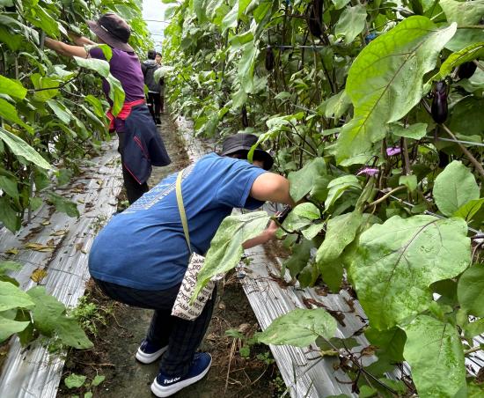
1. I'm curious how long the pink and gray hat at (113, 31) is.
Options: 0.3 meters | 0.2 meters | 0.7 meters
0.3 meters
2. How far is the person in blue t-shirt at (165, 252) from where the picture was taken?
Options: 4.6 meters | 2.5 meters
2.5 meters
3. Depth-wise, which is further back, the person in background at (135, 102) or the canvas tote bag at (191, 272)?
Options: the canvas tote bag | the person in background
the person in background
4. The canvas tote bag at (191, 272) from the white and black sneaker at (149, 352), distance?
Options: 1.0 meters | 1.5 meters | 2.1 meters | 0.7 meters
0.7 meters
